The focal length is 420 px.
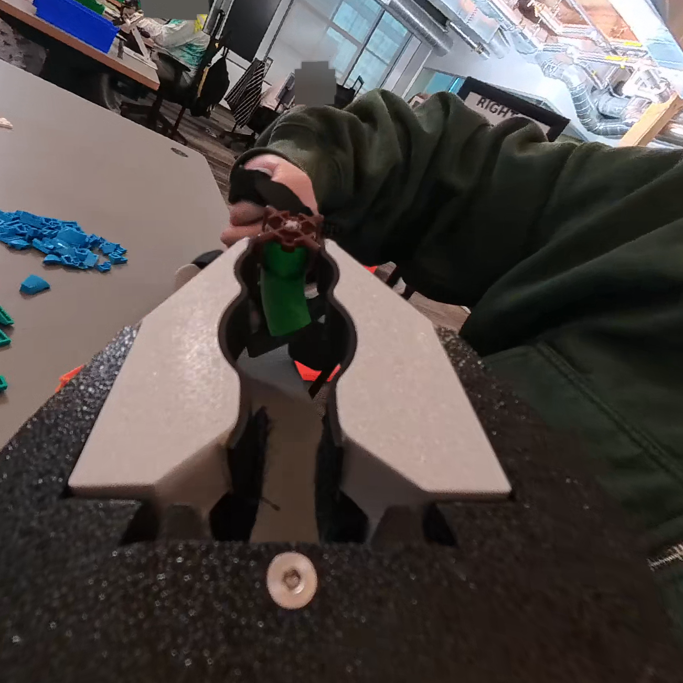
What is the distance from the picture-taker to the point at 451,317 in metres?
2.810

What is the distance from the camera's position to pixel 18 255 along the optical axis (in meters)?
0.289

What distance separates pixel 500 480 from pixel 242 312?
6.2 centimetres

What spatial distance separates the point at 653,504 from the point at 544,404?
0.078 m

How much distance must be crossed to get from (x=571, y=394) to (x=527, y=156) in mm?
223

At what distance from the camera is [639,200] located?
343mm

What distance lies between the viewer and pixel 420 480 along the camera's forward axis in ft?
0.229

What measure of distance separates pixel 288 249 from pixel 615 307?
0.296m

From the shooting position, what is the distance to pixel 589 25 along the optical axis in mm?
4207

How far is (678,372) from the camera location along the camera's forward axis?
0.290m

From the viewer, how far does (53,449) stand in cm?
6.6

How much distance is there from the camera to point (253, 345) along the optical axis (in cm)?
28.9

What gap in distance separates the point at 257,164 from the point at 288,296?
193 mm

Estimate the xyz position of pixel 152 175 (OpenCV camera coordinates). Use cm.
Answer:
(-28.4, -25.0, 57.4)

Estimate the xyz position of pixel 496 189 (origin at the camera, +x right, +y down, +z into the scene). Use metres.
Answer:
(0.143, -0.147, 0.403)

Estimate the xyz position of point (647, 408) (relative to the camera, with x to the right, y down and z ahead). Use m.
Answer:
(0.178, 0.036, 0.286)

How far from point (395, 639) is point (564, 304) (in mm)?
352

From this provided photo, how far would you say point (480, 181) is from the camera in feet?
1.341
